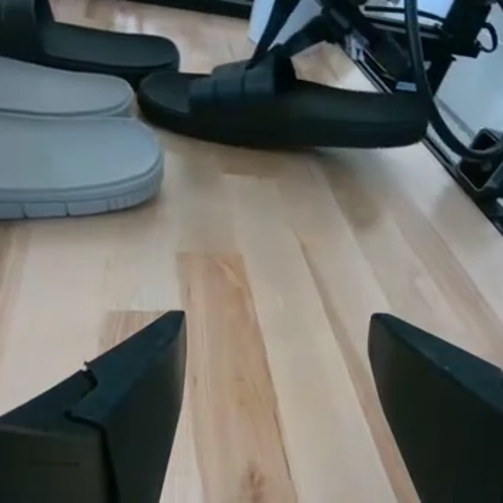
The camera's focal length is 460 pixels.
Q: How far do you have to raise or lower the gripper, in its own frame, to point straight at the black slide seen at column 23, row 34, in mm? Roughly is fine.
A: Up: 98 mm.
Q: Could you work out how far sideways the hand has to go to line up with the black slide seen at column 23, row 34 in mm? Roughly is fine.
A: Left: 207 mm.
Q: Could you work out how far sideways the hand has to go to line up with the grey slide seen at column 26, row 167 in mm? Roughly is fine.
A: Left: 142 mm.
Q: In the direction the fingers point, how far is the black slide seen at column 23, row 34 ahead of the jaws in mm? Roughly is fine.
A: 362 mm.
